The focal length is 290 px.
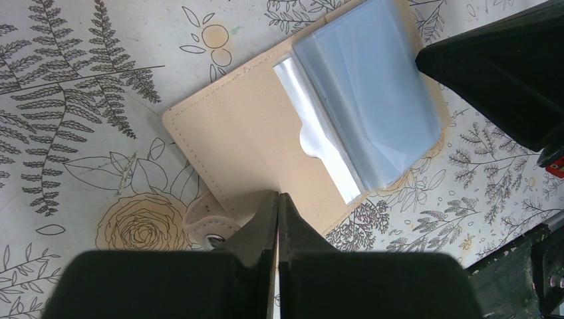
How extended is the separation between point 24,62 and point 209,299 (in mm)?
132

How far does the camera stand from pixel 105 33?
0.387ft

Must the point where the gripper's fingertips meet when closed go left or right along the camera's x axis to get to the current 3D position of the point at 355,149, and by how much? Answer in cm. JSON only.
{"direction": "right", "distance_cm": 4.4}

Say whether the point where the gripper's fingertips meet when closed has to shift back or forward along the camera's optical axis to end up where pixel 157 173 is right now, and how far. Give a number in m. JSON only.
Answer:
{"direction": "back", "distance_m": 0.018}

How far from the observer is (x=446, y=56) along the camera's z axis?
0.522 ft

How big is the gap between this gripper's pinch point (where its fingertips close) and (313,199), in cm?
2.4

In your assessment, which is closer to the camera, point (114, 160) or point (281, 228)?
point (281, 228)

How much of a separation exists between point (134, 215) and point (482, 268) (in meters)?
0.268

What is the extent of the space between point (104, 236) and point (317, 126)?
11.7 centimetres

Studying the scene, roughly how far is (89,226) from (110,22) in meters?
0.088

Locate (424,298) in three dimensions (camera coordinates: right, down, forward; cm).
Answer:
(1.5, 1.4, 3.0)

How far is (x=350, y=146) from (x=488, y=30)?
0.089 metres

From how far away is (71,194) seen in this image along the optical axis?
0.390 feet

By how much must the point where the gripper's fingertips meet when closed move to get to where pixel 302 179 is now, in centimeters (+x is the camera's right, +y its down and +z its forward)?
(1.3, -0.9, 1.0)

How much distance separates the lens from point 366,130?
0.540ft

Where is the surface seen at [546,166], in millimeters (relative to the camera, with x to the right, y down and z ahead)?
(124, 2, 134)

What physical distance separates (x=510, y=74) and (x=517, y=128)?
29 millimetres

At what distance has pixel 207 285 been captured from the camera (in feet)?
0.101

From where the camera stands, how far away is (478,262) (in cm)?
23.9

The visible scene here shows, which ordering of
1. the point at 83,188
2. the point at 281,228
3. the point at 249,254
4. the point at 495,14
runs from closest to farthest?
the point at 249,254 → the point at 281,228 → the point at 83,188 → the point at 495,14

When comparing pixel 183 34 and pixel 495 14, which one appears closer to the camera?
pixel 183 34

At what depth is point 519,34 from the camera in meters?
0.130

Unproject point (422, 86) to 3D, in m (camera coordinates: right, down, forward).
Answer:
(0.088, -0.048, 0.181)

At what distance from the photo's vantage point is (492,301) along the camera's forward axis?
9.72 inches

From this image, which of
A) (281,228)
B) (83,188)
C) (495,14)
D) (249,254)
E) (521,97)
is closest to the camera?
(249,254)

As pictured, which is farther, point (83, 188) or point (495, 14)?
point (495, 14)

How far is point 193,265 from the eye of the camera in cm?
3.2
